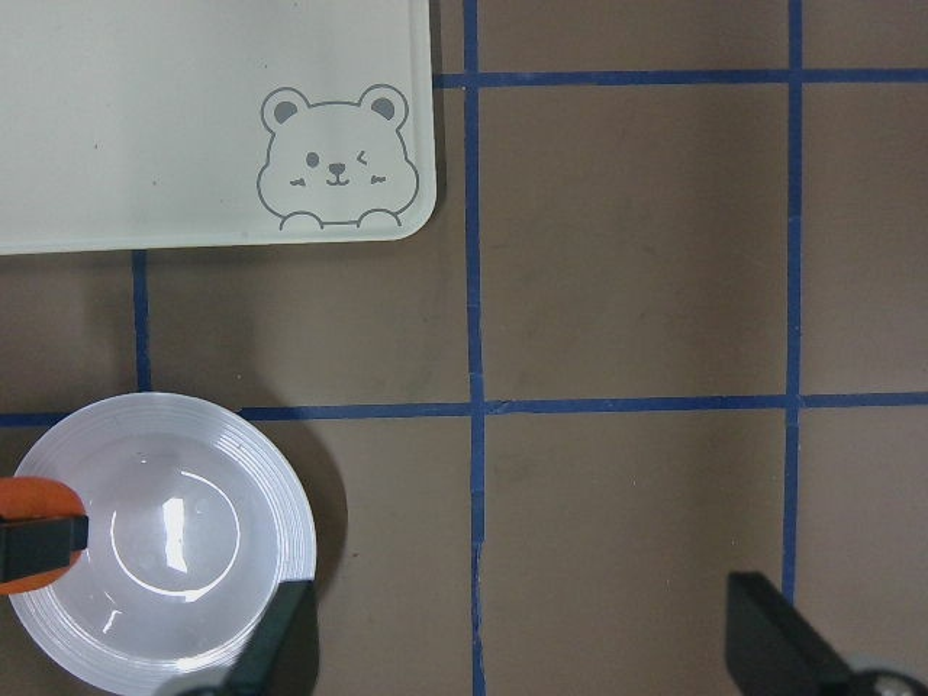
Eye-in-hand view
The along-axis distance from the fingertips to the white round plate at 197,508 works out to 33.3 centimeters.
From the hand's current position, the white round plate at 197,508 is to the left.
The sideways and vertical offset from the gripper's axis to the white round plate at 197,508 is 21.4 centimeters left and 9.9 centimeters down.
